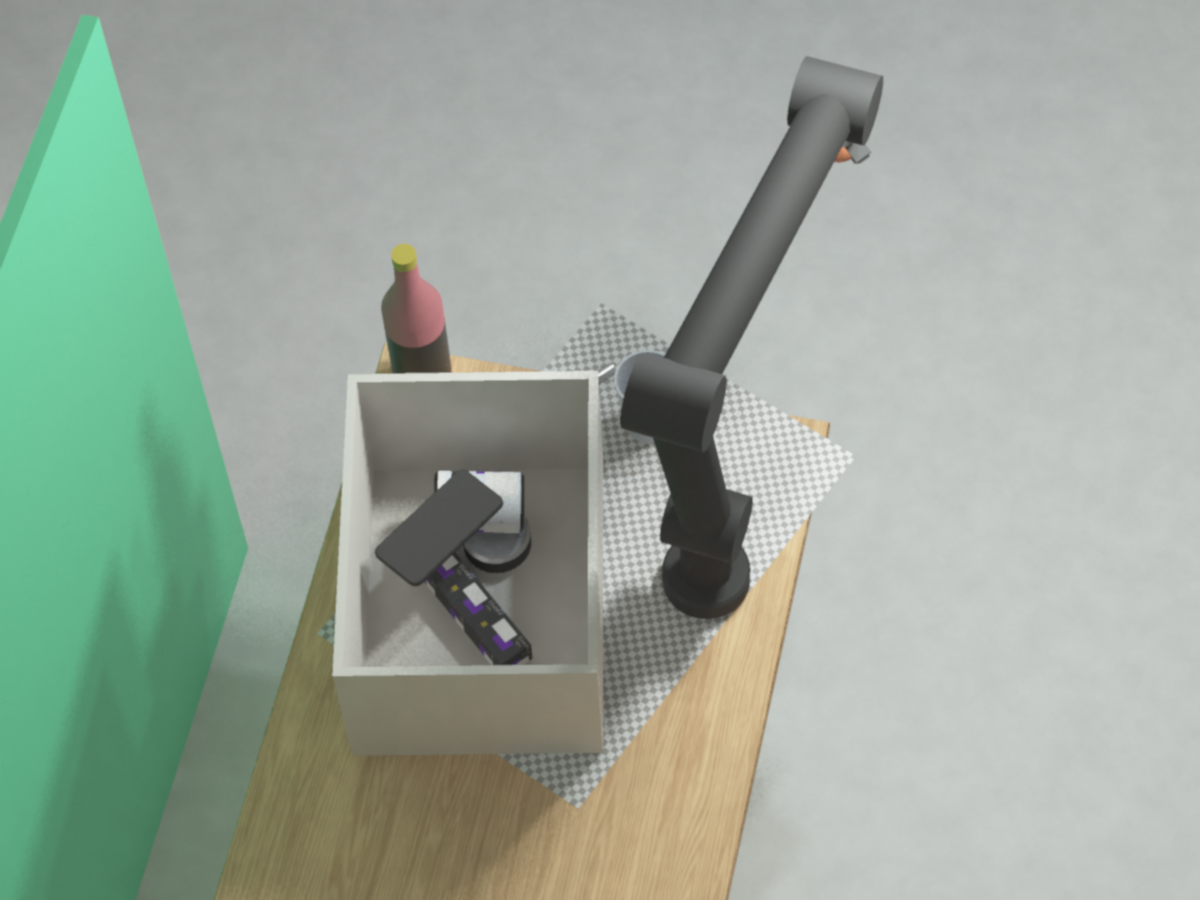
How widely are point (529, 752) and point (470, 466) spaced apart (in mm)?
397

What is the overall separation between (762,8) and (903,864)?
154.1 centimetres

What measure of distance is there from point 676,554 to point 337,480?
40.77 inches

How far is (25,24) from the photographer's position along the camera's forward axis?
5.004m

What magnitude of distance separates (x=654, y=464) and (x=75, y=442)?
72.1 centimetres

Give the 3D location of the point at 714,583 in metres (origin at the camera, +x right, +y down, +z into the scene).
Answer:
(0.139, 0.162, 3.598)

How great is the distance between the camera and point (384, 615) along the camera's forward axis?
3644 mm

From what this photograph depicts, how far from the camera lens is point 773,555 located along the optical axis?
3.673m

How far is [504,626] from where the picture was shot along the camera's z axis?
141.24 inches

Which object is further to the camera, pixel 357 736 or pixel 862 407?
pixel 862 407

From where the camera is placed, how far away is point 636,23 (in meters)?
4.965

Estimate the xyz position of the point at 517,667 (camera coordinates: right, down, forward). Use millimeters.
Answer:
(-93, 246, 3363)

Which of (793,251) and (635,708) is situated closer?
(635,708)

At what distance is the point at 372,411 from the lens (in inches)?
142.45

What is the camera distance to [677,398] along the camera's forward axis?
3.045 meters

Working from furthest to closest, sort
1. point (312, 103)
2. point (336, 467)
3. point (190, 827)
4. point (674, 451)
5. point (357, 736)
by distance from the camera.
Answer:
point (312, 103) → point (336, 467) → point (190, 827) → point (357, 736) → point (674, 451)

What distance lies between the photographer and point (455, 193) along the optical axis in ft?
15.761
